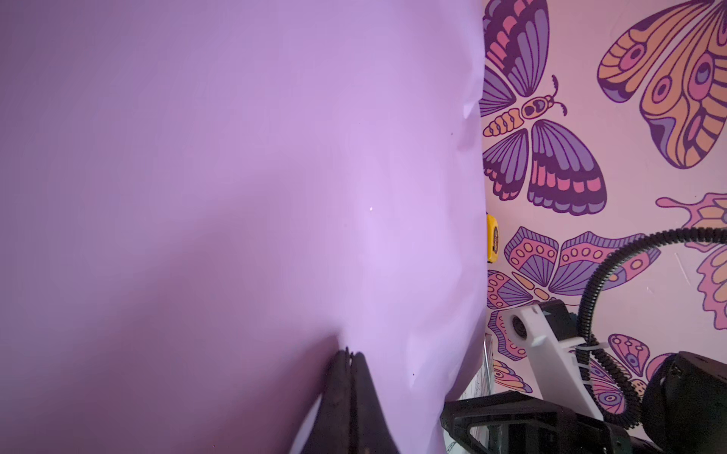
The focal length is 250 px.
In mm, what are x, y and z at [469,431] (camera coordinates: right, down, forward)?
(94, 153, 199)

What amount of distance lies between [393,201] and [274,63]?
2.70 inches

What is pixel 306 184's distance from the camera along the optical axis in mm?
73

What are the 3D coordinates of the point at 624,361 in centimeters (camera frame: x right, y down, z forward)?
(44.1, 21.0, 40.8)

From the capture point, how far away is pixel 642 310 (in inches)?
14.79

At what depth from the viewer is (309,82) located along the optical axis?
70mm

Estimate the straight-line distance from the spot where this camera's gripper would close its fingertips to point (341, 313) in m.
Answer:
0.019

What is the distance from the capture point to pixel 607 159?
0.344 metres

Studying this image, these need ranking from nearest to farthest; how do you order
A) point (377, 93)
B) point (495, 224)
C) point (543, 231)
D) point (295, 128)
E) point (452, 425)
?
point (295, 128)
point (377, 93)
point (452, 425)
point (495, 224)
point (543, 231)

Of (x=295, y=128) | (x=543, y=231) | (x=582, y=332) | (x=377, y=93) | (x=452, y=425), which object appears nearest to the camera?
(x=295, y=128)

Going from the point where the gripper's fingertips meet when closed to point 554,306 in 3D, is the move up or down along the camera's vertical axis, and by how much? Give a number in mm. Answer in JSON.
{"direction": "down", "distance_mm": 22}

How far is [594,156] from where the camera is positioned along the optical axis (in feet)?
1.147

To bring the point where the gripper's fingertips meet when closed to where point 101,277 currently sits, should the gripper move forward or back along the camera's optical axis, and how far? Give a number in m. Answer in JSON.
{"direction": "back", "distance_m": 0.051}

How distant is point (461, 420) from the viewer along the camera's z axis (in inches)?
7.94

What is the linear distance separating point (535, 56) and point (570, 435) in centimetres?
40.4

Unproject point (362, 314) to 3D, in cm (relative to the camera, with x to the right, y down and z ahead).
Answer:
(0.5, 3.6, 10.5)

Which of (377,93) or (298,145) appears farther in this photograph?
(377,93)

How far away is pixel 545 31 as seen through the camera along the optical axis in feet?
1.104

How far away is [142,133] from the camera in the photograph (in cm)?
4.4

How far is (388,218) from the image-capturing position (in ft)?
0.359

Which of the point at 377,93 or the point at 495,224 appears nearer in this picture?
the point at 377,93

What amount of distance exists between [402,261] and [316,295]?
0.053 meters

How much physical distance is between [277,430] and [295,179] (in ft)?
0.230

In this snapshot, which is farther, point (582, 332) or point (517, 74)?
point (517, 74)

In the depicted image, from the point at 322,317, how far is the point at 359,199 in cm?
4.1

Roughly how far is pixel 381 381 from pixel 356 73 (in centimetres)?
12.5

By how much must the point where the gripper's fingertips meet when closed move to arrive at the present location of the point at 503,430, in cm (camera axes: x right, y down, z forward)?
(12.1, 10.2, 10.5)
